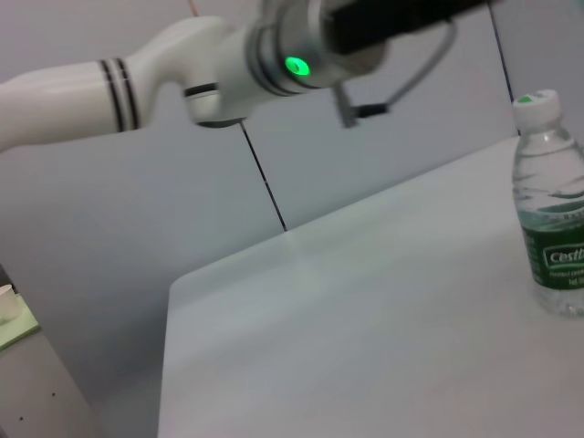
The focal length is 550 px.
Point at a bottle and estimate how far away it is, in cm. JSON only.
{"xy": [552, 214], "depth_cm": 41.6}
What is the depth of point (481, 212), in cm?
68.3
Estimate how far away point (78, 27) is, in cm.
74.8
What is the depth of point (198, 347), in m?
0.63
